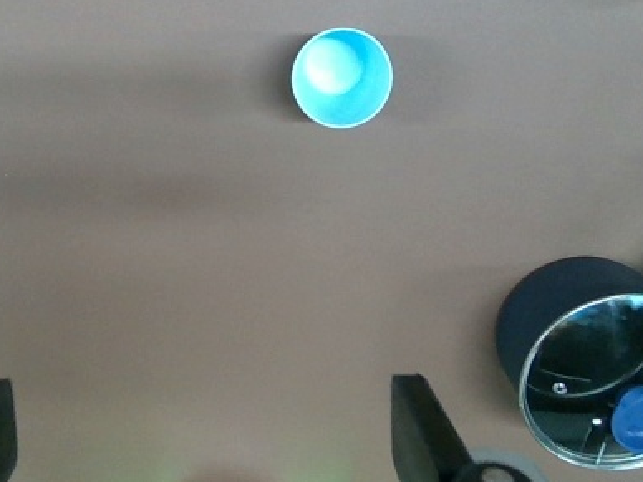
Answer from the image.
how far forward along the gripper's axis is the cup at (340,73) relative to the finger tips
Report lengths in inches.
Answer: 16.0
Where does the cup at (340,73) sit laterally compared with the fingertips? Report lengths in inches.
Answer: right: 3.8
